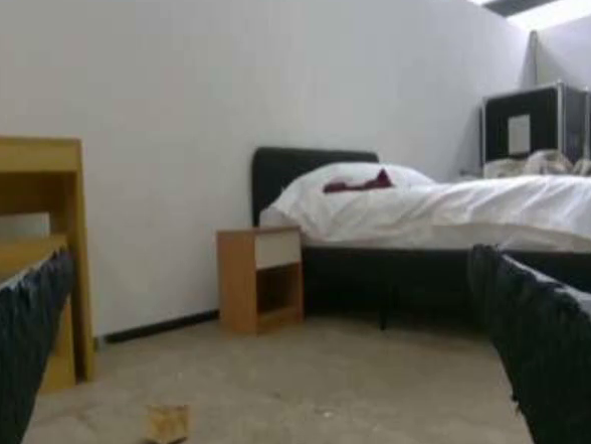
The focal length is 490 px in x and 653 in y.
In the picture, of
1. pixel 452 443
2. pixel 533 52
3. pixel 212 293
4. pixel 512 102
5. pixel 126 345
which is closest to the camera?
pixel 452 443

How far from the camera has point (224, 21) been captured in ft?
10.374

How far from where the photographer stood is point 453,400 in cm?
166.8

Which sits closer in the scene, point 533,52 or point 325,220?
point 325,220

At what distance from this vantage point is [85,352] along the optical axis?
1.958 meters

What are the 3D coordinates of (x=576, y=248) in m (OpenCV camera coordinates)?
(1.070, 0.081, 2.029)

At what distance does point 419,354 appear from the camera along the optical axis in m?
2.168

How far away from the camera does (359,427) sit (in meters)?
1.479

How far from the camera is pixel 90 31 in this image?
2.504 m

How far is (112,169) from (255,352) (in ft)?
3.548

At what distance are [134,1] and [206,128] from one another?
0.682 metres

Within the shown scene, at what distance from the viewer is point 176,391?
1.812m

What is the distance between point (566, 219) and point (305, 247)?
1356 mm

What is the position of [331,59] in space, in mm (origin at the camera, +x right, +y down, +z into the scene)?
(255, -932, 3907)

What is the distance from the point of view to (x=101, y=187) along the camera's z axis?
2495 mm

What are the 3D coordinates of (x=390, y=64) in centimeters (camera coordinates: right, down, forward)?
(79.9, -101.6, 446.4)

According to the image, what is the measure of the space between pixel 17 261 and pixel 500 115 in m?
5.111

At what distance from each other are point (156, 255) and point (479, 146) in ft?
13.581

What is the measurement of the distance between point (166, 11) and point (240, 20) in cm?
56.9

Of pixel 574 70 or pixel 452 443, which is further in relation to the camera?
pixel 574 70

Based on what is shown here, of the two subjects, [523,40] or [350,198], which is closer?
[350,198]

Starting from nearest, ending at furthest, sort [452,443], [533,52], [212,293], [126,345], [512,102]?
[452,443] < [126,345] < [212,293] < [512,102] < [533,52]

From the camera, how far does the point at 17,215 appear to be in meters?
2.170
